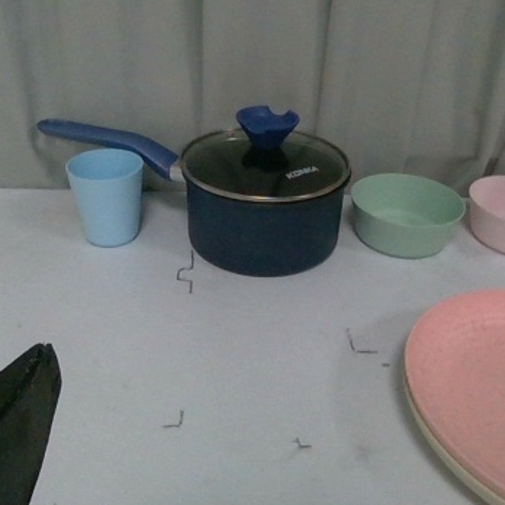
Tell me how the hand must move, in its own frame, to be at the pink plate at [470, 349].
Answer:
Right 18.6 cm, down 24.8 cm, forward 27.6 cm
